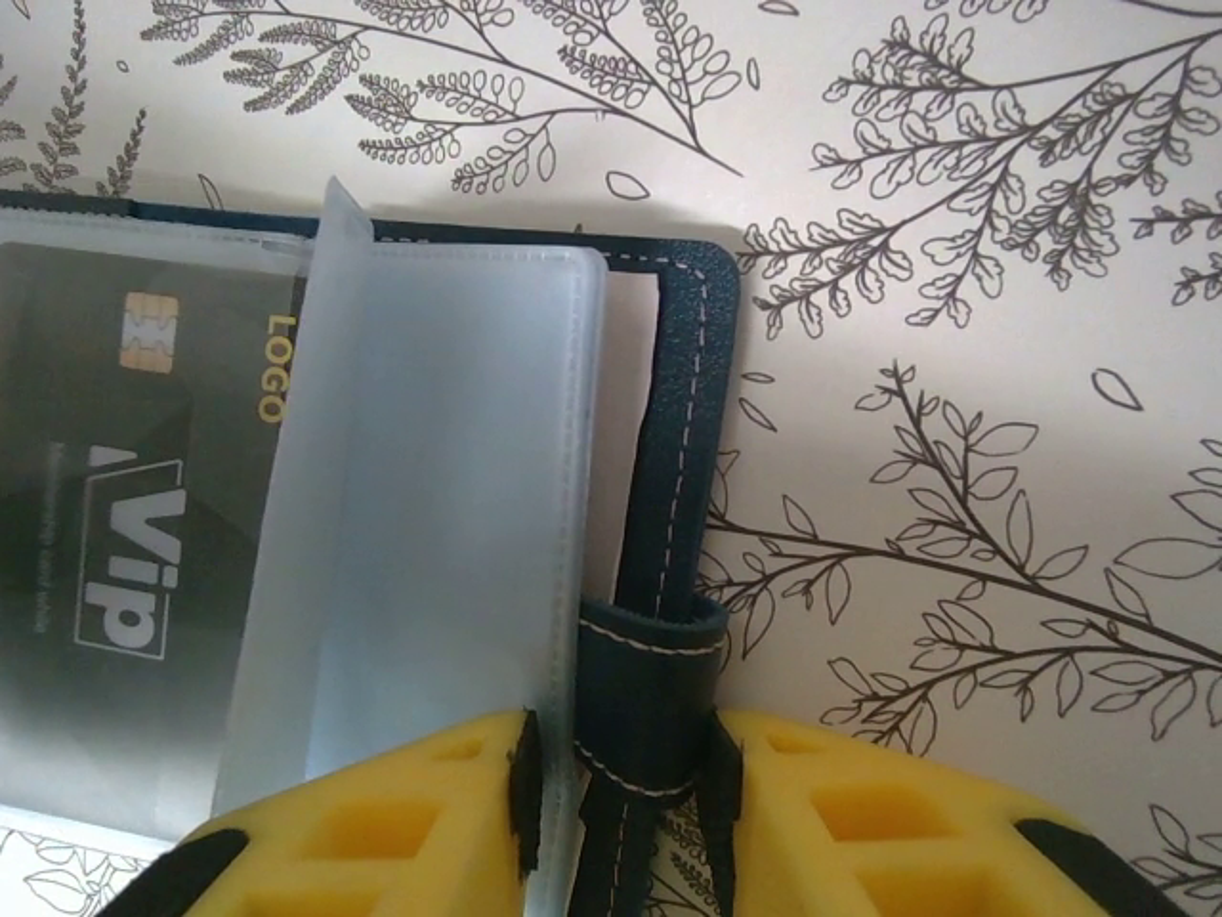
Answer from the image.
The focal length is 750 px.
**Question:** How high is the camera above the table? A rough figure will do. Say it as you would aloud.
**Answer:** nine centimetres

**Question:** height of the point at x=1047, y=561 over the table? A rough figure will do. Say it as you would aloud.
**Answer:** zero centimetres

